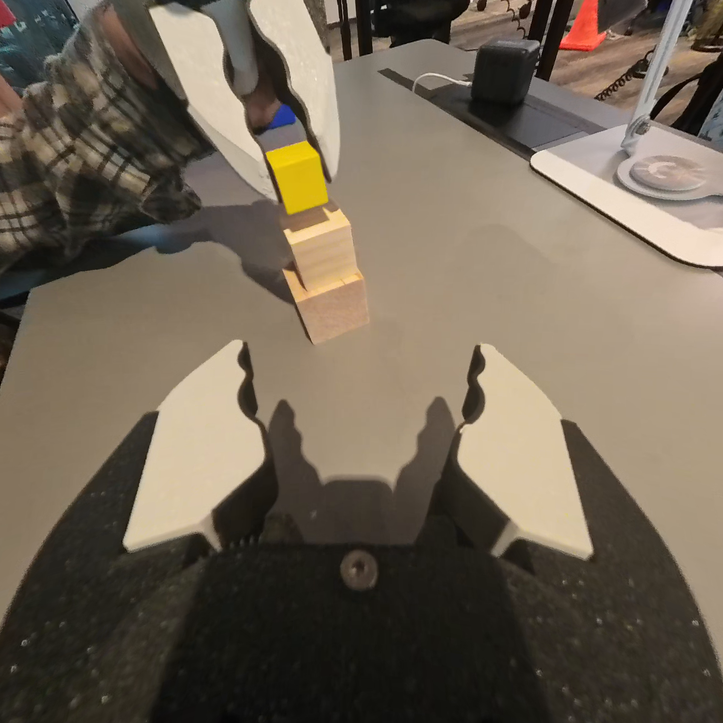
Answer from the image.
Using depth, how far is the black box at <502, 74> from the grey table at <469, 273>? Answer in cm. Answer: Around 37 centimeters.
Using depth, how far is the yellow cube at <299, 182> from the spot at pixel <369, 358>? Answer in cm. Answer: Around 13 centimeters.
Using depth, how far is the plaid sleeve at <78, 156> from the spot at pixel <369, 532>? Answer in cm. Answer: Around 35 centimeters.
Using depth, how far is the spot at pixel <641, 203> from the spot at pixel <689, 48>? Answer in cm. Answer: Around 382 centimeters.
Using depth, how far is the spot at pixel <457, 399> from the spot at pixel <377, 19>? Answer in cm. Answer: Around 278 centimeters.
